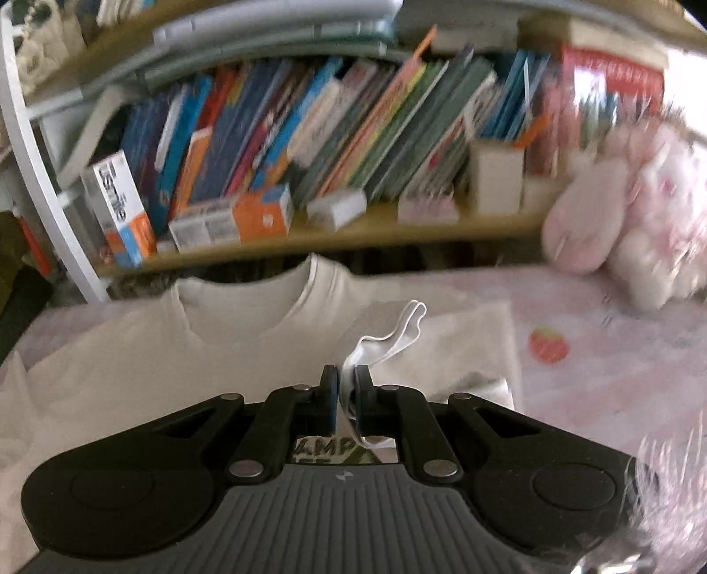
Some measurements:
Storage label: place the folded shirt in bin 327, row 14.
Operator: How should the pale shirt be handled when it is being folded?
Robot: The shirt should be lifted gently by its edges and smoothed flat so that the fabric is neither stretched nor creased.
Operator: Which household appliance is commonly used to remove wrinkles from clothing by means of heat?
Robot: A clothes iron
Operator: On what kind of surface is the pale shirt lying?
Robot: The shirt is lying on a pale pink fabric covering with a red strawberry motif.
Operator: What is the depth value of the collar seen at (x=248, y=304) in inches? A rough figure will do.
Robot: 12
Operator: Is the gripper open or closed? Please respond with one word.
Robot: Closed
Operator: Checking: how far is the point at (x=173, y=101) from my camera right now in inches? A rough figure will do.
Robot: 12
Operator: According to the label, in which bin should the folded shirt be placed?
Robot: The folded shirt should be placed in bin 327.
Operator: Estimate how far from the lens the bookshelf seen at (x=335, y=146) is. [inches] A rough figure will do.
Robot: 14
